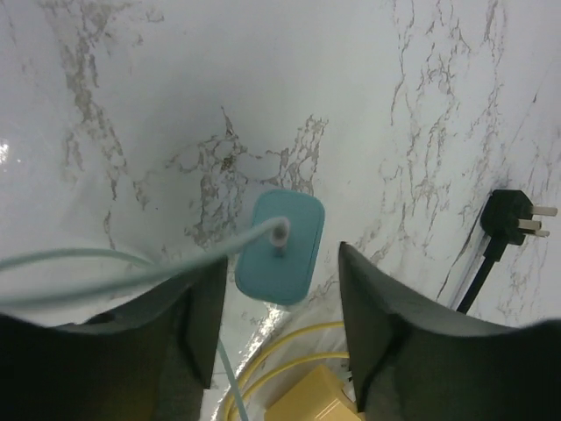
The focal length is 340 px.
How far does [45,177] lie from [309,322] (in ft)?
0.480

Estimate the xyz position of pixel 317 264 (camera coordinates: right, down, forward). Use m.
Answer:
(0.018, 0.029, 0.193)

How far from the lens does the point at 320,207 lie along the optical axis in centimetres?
15.5

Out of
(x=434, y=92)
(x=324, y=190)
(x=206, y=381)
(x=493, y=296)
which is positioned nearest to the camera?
(x=206, y=381)

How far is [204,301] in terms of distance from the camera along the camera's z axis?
108 millimetres

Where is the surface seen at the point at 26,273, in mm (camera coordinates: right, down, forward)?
(-99, 23, 129)

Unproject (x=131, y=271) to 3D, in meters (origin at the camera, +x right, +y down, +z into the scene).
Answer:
(-0.066, 0.026, 0.147)

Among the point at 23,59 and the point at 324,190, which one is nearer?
the point at 23,59

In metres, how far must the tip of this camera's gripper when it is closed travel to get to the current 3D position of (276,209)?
0.020

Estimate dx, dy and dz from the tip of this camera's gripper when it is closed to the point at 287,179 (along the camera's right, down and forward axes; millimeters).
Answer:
(2, -35, 26)

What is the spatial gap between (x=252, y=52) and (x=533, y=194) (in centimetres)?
26.6

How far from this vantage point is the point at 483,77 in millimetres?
234

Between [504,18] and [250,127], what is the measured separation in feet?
0.674

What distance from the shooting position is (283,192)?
6.11 inches

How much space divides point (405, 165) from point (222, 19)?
0.433ft

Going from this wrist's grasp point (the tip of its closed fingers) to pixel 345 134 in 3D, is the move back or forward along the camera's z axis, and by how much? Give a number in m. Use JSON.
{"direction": "forward", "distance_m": 0.039}

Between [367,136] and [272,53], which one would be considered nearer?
[272,53]

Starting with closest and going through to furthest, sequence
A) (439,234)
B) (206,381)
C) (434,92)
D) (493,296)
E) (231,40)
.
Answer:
1. (206,381)
2. (231,40)
3. (434,92)
4. (439,234)
5. (493,296)

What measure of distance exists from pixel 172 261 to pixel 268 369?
0.084m

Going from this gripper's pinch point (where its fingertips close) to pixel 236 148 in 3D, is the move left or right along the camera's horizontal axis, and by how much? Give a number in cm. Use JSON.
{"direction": "left", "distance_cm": 2.1}

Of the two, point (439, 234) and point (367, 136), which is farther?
point (439, 234)

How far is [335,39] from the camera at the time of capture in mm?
176

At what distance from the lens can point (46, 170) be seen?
0.418 feet

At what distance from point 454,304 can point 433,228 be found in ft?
0.229

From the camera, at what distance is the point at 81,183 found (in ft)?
0.437

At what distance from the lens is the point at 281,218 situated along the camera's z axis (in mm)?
149

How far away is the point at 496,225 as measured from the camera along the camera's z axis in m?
0.247
